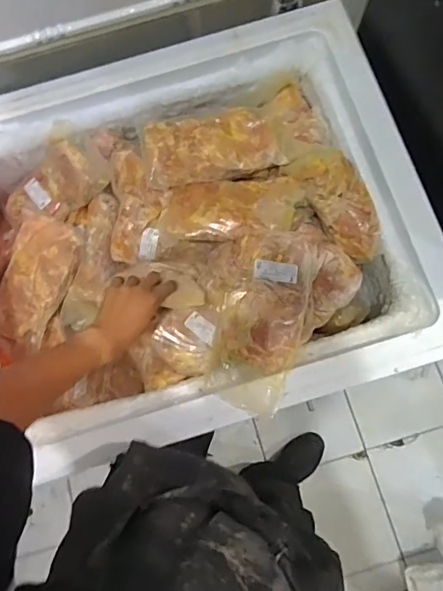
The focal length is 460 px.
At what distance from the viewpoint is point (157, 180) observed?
0.800 meters

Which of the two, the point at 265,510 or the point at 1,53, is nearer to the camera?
the point at 265,510

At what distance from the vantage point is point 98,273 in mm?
859

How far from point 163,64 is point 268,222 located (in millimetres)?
354

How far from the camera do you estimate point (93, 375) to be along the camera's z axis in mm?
937

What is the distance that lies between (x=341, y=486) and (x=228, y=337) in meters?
0.885

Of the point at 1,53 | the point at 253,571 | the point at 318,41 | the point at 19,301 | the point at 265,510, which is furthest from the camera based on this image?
the point at 19,301

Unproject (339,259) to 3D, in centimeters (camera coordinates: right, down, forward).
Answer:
(20.1, -6.4, 78.5)

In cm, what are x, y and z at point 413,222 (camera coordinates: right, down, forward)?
(31.7, -12.3, 75.4)

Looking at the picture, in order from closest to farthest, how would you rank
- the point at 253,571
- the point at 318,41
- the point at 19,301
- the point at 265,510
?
the point at 253,571 < the point at 265,510 < the point at 318,41 < the point at 19,301

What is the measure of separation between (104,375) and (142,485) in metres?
0.425

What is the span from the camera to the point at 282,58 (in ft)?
2.695

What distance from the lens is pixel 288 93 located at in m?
0.886

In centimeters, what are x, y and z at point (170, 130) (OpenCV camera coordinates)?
(-9.2, -29.9, 79.9)

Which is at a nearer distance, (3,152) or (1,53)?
(1,53)

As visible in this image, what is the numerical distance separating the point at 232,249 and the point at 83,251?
295 millimetres

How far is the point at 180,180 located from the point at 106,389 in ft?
1.421

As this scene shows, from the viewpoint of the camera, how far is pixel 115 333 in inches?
24.26

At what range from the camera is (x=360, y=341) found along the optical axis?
0.765m

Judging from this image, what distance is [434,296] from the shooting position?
0.739m

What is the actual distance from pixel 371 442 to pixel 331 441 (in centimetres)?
11.8

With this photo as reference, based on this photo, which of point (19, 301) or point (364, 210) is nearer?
point (364, 210)

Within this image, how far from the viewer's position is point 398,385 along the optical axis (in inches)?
55.96
